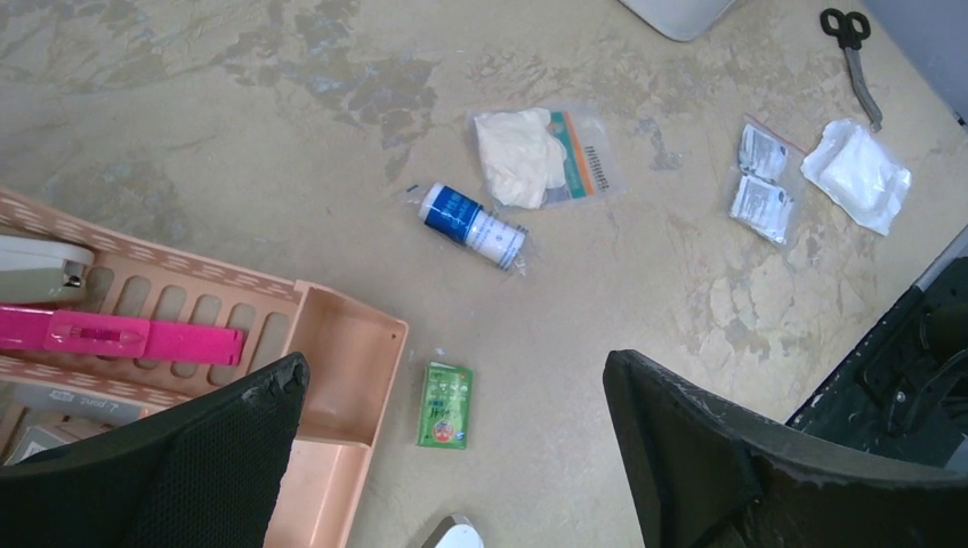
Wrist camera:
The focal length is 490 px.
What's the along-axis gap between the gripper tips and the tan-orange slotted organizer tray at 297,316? ~9cm
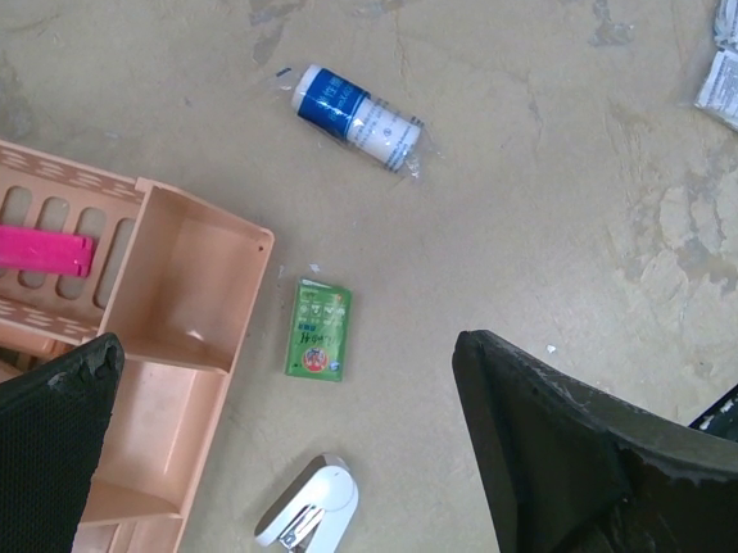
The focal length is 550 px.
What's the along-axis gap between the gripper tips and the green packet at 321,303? ~12cm
